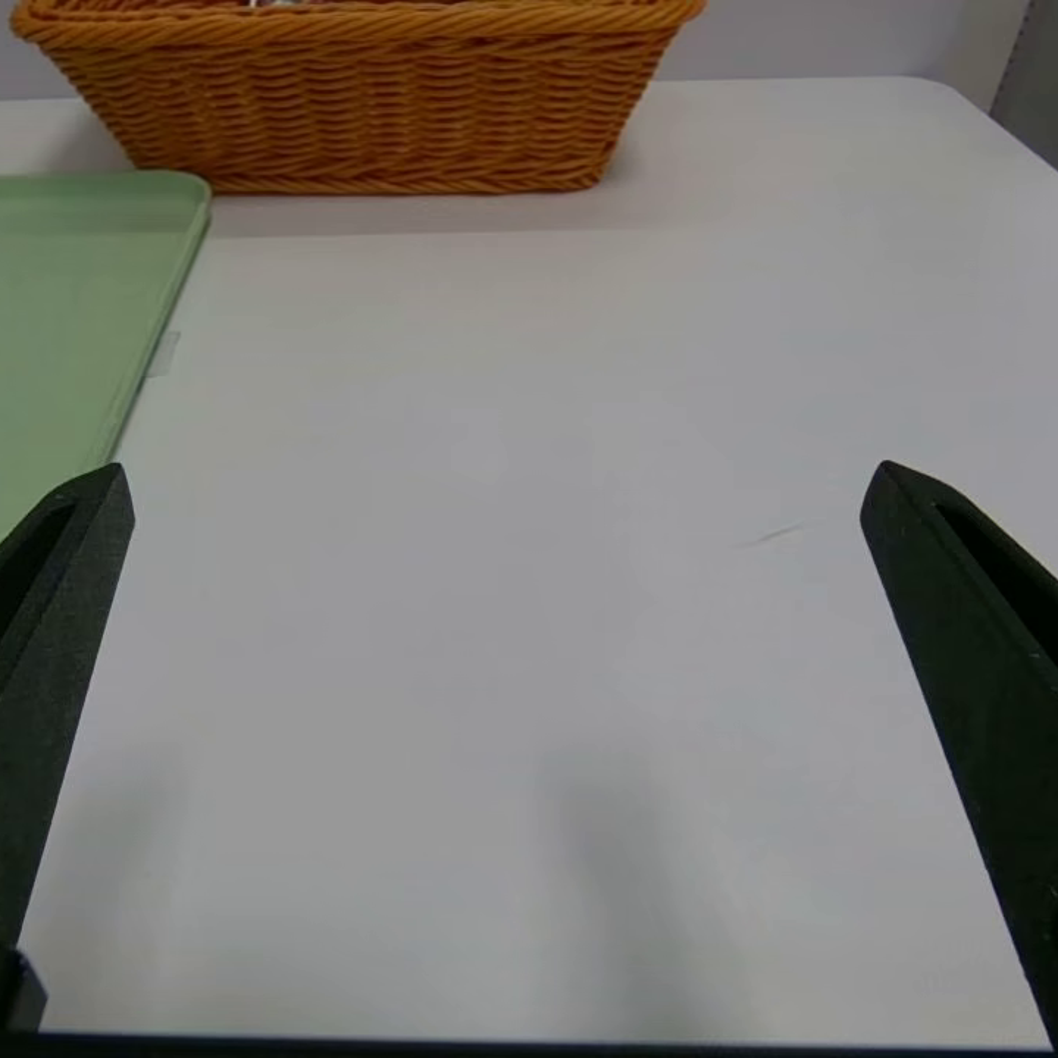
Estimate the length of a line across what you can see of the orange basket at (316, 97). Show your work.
Real size ≈ 24.5 cm
Opposite edges: (84, 96), (638, 96)
Size in the image = 638 − 84 = 554 px
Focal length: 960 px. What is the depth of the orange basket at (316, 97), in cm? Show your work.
Depth = focal length × real size / size in the image = 960 × 24.5 / 554 = 42.5 cm
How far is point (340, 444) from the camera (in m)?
0.31
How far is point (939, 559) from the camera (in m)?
0.10
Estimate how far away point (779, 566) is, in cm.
26.1
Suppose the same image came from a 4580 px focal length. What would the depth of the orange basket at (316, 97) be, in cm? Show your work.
Depth = focal length × real size / size in the image = 4580 × 24.5 / 554 = 202.5 cm
